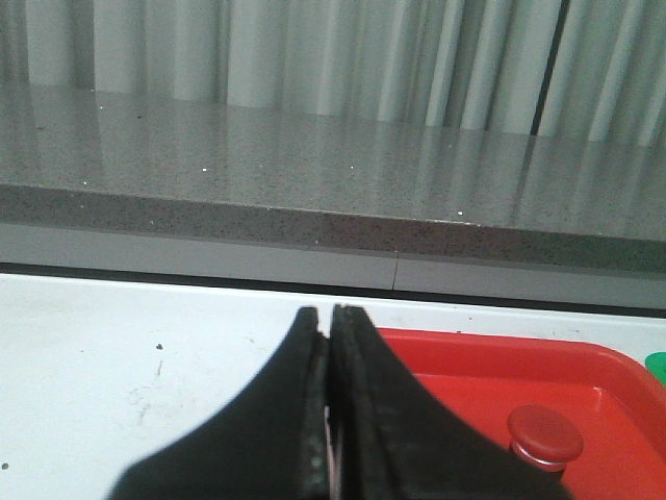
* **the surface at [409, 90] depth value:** 0.987 metres
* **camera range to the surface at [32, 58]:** 1.019 metres
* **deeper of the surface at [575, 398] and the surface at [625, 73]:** the surface at [625, 73]
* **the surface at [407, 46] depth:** 0.936 metres
